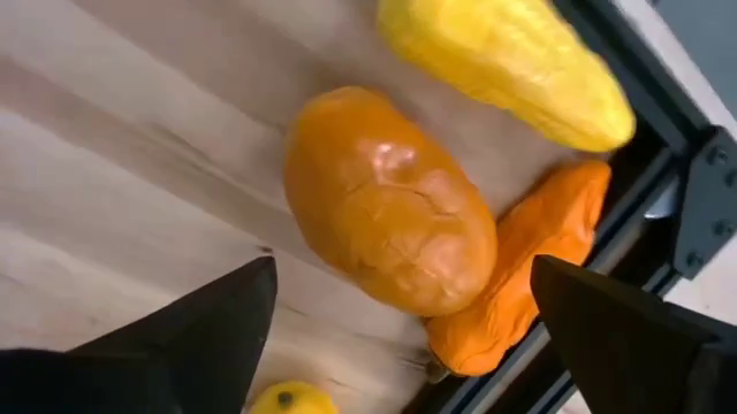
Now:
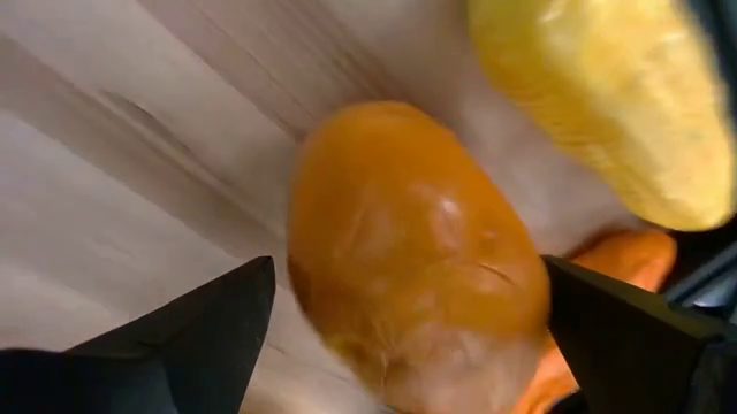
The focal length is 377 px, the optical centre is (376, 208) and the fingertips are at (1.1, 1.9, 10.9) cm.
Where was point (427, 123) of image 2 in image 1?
[362, 96]
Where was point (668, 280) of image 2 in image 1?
[611, 198]
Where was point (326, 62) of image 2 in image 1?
[290, 72]
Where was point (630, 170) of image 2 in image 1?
[529, 103]
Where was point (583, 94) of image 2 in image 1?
[460, 51]
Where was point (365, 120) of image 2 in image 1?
[320, 105]
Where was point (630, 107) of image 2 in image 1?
[500, 52]
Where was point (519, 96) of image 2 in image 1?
[422, 63]
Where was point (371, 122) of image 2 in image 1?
[323, 106]
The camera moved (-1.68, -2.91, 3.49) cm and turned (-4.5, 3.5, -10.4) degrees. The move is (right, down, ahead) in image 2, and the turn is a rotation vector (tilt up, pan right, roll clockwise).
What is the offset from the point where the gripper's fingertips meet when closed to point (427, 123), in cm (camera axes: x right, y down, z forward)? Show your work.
Match in image 1: (362, 96)
Lens distortion: small
With the camera's turn undone = (362, 96) rotated by (4.5, -3.5, 10.4) degrees = (362, 60)
Shift in x = 362 - 427 = -65 px
Pixels from centre = 362 - 376 = -14 px
Depth = (focal length * move right - pixels from centre * move ahead) / shift = (377 * (-1.68) - (-14) * 3.49) / (-65) = (-633.36 - (-48.86)) / (-65) = -584.5 / (-65) = 9.0 cm
Right of the camera = (x - centre x) * depth / focal length = (427 - 376) * 9.0 / 377 = 1.2 cm
Down from the camera = (y - centre y) * depth / focal length = (123 - 208) * 9.0 / 377 = -2.0 cm
From the fingertips = (right, down, depth) - fingertips = (1.2, -2.0, 9.0) - (1.1, 1.9, 10.9) = (0.1, -3.9, -1.9) cm
Between the fingers? no
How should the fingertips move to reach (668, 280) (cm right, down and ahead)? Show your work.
Match in image 1: (611, 198)
Lens distortion: small
With the camera's turn undone = (611, 198) rotated by (4.5, -3.5, 10.4) degrees = (581, 208)
Shift in x = 581 - 668 = -87 px
Pixels from centre = 581 - 376 = 205 px
Depth = (focal length * move right - pixels from centre * move ahead) / shift = (377 * (-1.68) - 205 * 3.49) / (-87) = (-633.36 - 715.45) / (-87) = -1348.81 / (-87) = 15.5 cm
Right of the camera ~ 12.2 cm
Down from the camera ~ 3.0 cm
From the fingertips = (right, down, depth) - fingertips = (12.2, 3.0, 15.5) - (1.1, 1.9, 10.9) = (11.1, 1.1, 4.6) cm
Between the fingers? no
